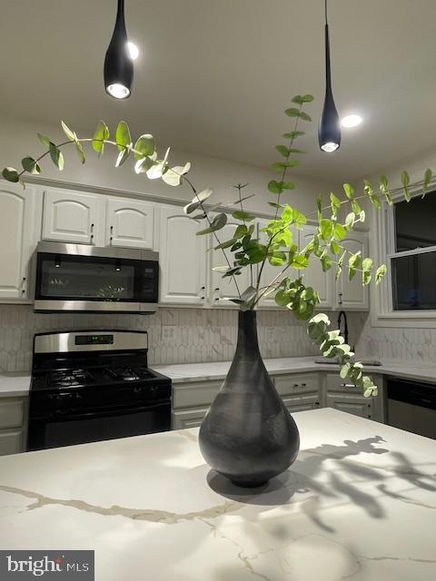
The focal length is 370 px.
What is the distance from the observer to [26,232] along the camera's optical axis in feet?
7.83

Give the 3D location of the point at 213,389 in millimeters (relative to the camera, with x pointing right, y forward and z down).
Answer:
(-28, 2529, 680)

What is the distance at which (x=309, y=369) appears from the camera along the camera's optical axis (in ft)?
9.59

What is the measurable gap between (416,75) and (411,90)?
0.46ft

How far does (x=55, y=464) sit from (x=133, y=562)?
0.46m

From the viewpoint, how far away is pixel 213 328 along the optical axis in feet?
10.7

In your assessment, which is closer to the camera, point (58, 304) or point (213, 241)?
point (58, 304)

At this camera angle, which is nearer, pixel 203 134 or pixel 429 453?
pixel 429 453

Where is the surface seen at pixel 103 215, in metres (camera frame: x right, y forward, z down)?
(-0.81, 2.60, -0.53)

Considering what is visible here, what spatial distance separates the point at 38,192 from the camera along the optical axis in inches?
95.7

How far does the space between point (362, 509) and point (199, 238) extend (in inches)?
94.3

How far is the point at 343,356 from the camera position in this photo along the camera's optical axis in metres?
0.83

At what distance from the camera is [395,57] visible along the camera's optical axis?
207cm

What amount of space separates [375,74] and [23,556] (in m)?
2.66

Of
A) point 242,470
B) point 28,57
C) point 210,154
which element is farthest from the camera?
point 210,154

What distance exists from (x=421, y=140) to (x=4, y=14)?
2.91 meters

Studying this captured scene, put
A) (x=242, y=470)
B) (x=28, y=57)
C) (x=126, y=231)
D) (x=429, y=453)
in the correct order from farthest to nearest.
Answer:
(x=126, y=231), (x=28, y=57), (x=429, y=453), (x=242, y=470)

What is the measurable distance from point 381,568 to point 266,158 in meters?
3.19

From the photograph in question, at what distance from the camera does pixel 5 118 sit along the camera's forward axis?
103 inches

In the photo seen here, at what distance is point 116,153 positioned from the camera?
118 inches

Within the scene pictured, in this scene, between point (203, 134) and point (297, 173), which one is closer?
point (203, 134)

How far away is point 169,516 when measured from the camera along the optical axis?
2.21 ft

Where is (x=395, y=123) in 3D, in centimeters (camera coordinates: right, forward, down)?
(131, 272, -123)
